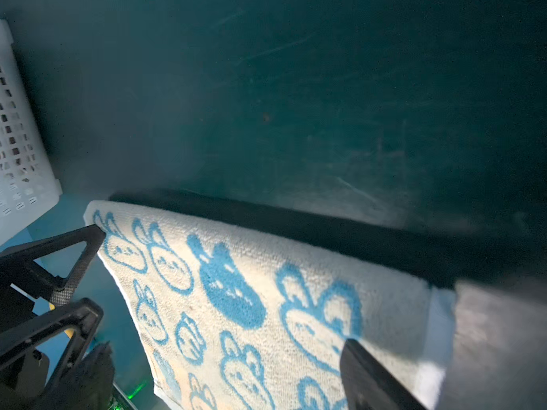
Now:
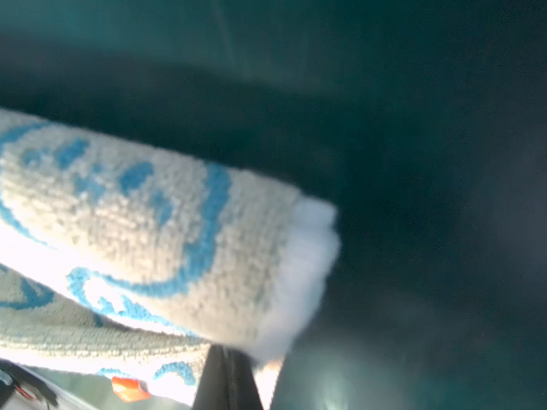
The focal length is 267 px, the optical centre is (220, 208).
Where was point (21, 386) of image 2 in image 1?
out of view
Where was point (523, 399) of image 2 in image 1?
out of view
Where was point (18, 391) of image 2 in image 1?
out of view
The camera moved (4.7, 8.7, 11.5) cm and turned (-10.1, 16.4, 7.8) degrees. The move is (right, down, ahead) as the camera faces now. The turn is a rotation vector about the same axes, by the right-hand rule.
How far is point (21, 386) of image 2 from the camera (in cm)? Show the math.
Same point in image 1: out of view, so can't triangulate
Estimated depth ≈ 38.4 cm
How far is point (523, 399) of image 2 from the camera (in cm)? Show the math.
Same point in image 1: out of view, so can't triangulate
Estimated depth ≈ 6.4 cm
